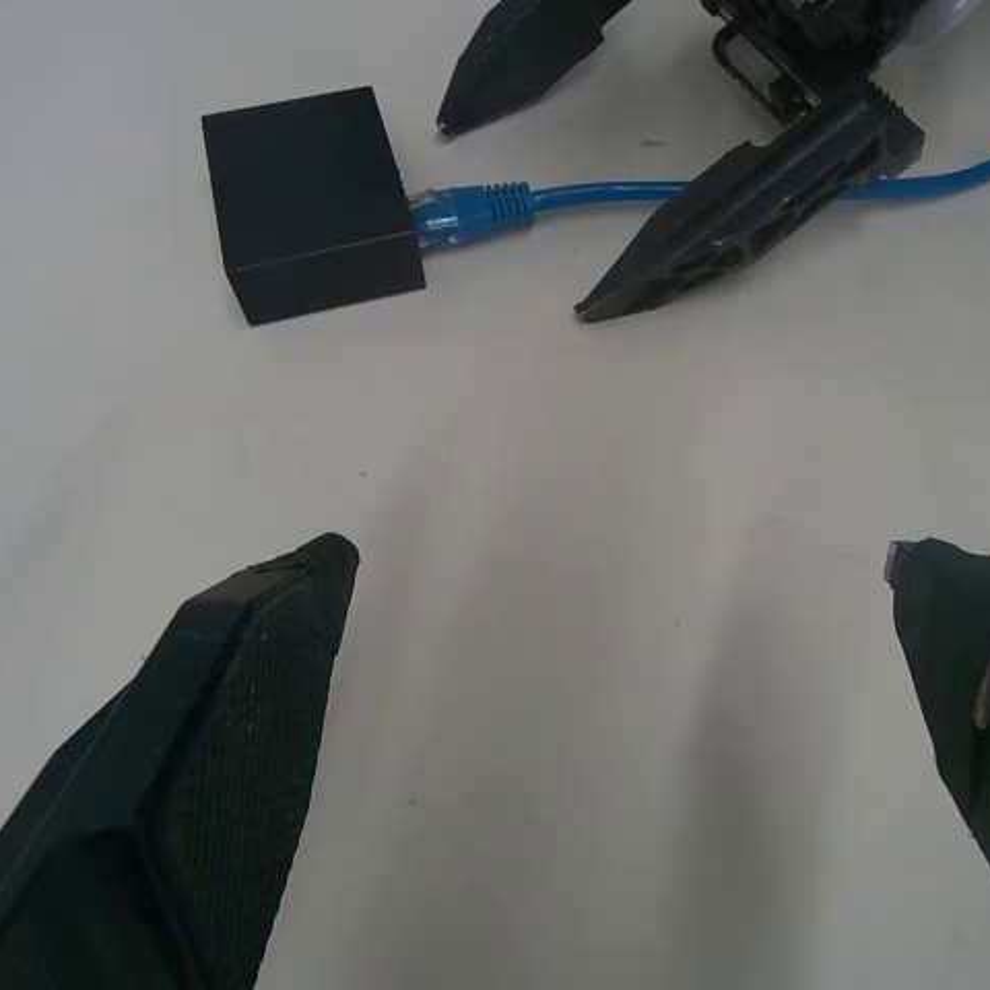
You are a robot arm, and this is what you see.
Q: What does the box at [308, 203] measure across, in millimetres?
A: About 44 mm.
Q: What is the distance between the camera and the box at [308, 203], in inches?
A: About 7.6 in.
